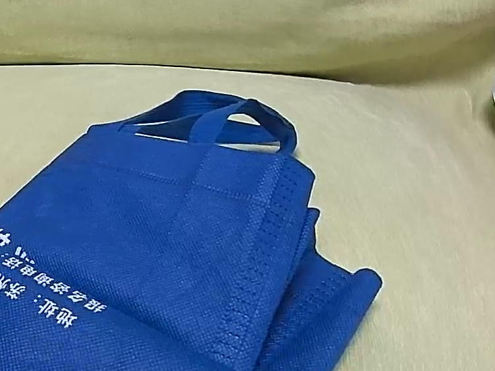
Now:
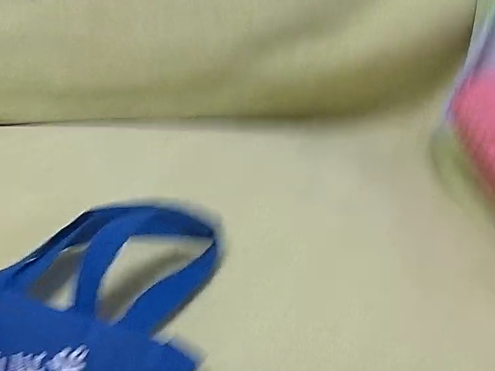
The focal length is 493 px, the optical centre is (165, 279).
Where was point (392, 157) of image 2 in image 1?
[453, 118]
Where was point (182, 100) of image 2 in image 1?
[251, 49]
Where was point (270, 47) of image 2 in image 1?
[341, 2]
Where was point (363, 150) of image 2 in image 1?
[426, 109]
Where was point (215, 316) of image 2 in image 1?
hidden
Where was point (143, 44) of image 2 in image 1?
out of view
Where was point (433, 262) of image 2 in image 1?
out of view
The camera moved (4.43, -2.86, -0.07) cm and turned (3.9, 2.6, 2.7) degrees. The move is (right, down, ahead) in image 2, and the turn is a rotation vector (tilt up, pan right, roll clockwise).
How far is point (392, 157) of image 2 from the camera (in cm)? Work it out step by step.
Match in image 1: (453, 118)
Lens distortion: too large to triangulate
Estimated depth ≈ 49.0 cm
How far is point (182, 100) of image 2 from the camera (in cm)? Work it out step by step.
Match in image 1: (251, 49)
Lens distortion: too large to triangulate
Estimated depth ≈ 53.8 cm
